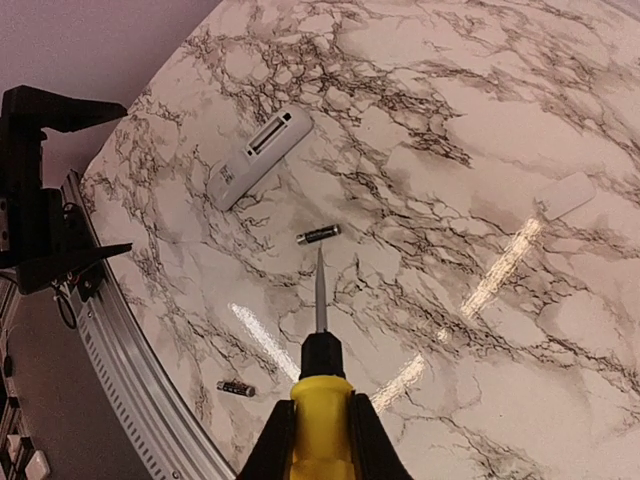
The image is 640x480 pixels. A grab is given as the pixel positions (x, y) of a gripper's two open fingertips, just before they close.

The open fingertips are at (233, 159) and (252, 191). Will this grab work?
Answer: Yes

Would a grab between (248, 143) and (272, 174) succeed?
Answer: Yes

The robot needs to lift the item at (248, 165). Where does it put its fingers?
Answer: [[241, 142], [273, 183]]

